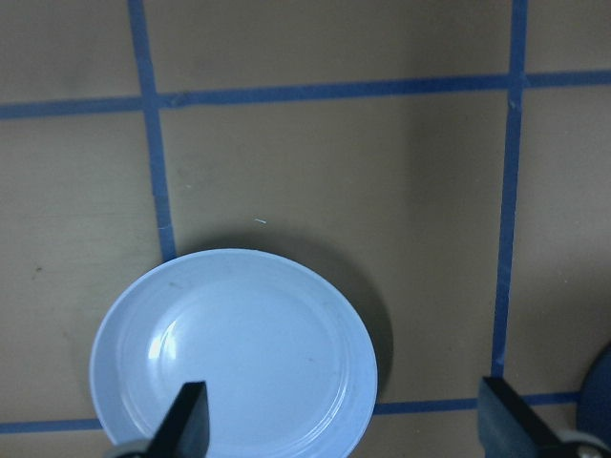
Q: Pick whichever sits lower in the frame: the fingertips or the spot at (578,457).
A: the spot at (578,457)
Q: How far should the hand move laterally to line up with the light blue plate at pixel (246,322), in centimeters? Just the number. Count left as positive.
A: 6
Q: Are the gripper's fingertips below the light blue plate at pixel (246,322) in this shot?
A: yes
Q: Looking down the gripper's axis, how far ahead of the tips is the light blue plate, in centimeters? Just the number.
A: 16
